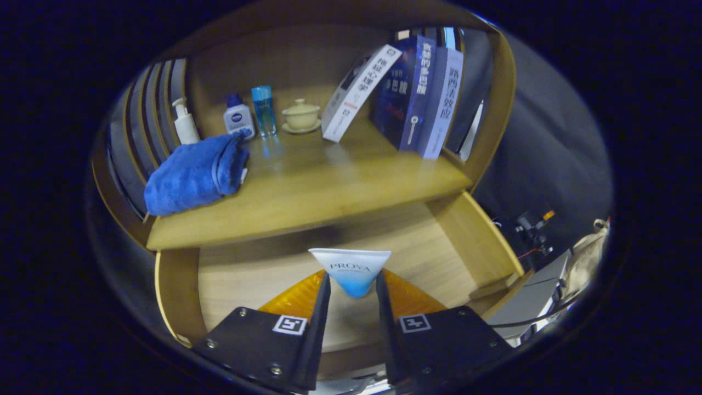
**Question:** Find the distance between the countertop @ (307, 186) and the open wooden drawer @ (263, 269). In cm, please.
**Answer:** I get 17.3 centimeters.

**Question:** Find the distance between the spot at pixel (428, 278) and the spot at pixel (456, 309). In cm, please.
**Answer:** I get 20.6 centimeters.

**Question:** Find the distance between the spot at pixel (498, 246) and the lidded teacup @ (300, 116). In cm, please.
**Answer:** I get 42.5 centimeters.

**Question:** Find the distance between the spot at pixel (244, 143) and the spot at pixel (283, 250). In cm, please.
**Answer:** I get 27.8 centimeters.

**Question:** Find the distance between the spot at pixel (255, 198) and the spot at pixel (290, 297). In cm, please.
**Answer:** I get 15.7 centimeters.

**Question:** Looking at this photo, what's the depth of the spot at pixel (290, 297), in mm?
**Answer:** Depth: 93 millimeters.

